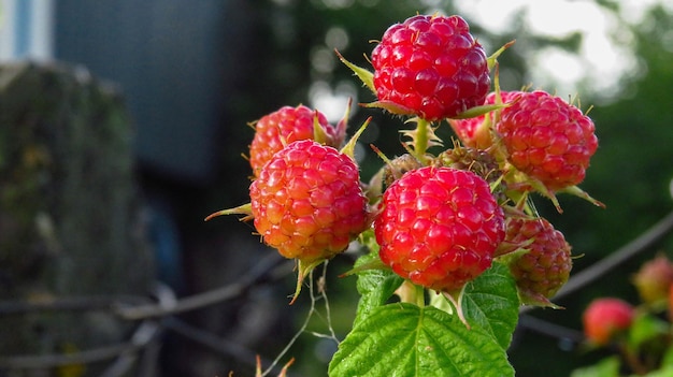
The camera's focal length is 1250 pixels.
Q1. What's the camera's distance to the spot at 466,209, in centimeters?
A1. Roughly 17.1 centimeters.

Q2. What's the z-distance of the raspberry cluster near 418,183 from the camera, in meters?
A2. 0.172 meters, roughly.

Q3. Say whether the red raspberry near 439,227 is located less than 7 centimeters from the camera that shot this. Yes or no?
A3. no

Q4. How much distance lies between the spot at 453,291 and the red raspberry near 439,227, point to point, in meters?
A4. Just about 0.009 meters.

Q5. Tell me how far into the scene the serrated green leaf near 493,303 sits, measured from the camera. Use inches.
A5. That's 7.1 inches.

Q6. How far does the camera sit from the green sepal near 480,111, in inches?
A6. The depth is 7.0 inches.

